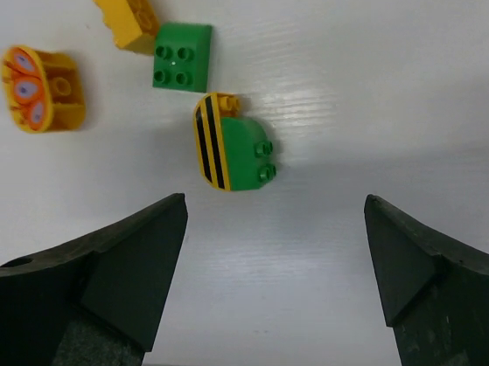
If the orange lego seen at x=39, y=79 were spun around to face directly toward the green lego seen at x=181, y=53, which side of the picture would it be facing, left or right?
A) left
B) right
B
Once the image is turned upside down by a half-turn rotation, is the green lego seen at x=181, y=53 on the right or left of the orange lego seen at x=39, y=79?
A) right
B) left
B
